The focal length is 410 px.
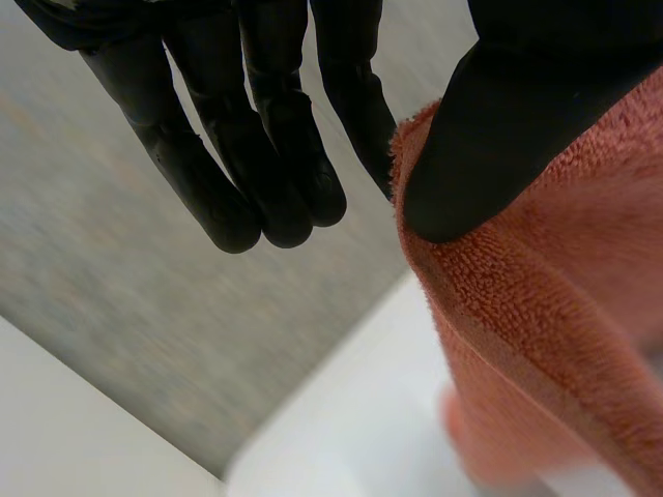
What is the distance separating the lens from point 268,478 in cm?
57.3

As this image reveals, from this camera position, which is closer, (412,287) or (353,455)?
(353,455)

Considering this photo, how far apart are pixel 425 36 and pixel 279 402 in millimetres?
665

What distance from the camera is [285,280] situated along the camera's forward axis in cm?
68.1

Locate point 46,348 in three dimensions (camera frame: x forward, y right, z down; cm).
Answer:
(58.3, -41.4, 14.0)

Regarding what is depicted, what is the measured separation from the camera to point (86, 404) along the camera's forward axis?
56.0 cm

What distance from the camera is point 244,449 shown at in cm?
68.9

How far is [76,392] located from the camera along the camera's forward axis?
56.1cm

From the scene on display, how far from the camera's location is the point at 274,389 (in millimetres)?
702

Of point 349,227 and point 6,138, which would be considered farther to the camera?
point 349,227

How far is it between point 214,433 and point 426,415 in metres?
0.40

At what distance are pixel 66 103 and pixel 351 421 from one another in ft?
1.86

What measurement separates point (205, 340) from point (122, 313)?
130mm

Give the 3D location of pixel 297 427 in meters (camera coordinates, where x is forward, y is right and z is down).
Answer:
(0.621, -0.053, 0.269)

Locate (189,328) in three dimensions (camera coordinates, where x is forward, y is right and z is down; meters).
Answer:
(0.643, -0.227, 0.122)

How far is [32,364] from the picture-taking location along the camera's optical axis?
0.54 meters

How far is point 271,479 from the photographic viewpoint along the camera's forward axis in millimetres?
565

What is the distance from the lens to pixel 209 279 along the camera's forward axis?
2.104 feet

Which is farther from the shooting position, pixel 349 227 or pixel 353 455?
pixel 349 227

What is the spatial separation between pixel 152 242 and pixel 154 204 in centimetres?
5.7

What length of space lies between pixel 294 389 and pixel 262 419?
0.07 meters
